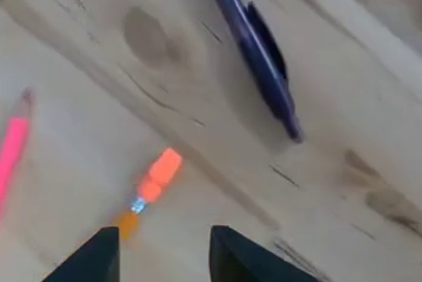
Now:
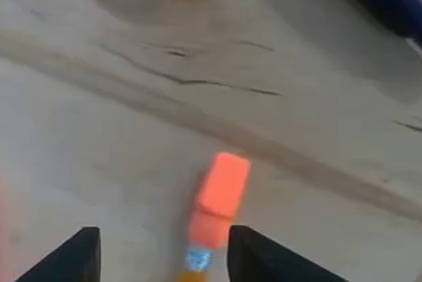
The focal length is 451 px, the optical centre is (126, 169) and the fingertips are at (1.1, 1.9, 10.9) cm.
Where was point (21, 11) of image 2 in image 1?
[84, 35]
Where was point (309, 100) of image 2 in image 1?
[223, 135]
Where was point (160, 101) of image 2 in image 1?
[144, 110]
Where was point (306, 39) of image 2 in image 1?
[230, 102]
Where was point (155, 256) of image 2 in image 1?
[111, 198]
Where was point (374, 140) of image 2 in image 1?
[251, 168]
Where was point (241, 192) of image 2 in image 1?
[173, 174]
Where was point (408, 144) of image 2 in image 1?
[268, 177]
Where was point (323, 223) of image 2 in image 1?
[212, 206]
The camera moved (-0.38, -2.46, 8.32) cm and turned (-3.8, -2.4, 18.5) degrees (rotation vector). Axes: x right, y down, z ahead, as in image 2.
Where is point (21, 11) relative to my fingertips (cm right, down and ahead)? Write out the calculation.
Match in image 1: (84, 35)
Lens distortion: small
Corrected for the turn = (84, 35) rotated by (3.8, 2.4, -18.5) degrees = (56, 21)
Disparity in x = 56 - 21 = 35 px
Pixels from centre = 56 - 126 = -70 px
Depth = (focal length * move right - pixels from centre * move ahead) / disparity = (451 * (-0.38) - (-70) * 8.32) / 35 = (-171.38 - (-582.4)) / 35 = 411.02 / 35 = 11.7 cm
Right of the camera = (x - centre x) * depth / focal length = (21 - 126) * 11.7 / 451 = -2.7 cm
Down from the camera = (y - centre y) * depth / focal length = (11 - 169) * 11.7 / 451 = -4.1 cm
From the fingertips = (right, down, depth) - fingertips = (-2.7, -4.1, 11.7) - (1.1, 1.9, 10.9) = (-3.8, -6.0, 0.8) cm
Between the fingers? no
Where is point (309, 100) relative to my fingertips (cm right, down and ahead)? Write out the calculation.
Match in image 1: (223, 135)
Lens distortion: small
Corrected for the turn = (223, 135) rotated by (3.8, 2.4, -18.5) degrees = (223, 72)
Disparity in x = 223 - 309 = -86 px
Pixels from centre = 223 - 126 = 97 px
Depth = (focal length * move right - pixels from centre * move ahead) / disparity = (451 * (-0.38) - 97 * 8.32) / (-86) = (-171.38 - 807.04) / (-86) = -978.42 / (-86) = 11.4 cm
Right of the camera = (x - centre x) * depth / focal length = (309 - 126) * 11.4 / 451 = 4.6 cm
Down from the camera = (y - centre y) * depth / focal length = (100 - 169) * 11.4 / 451 = -1.7 cm
From the fingertips = (right, down, depth) - fingertips = (4.6, -1.7, 11.4) - (1.1, 1.9, 10.9) = (3.5, -3.6, 0.5) cm
Between the fingers? no
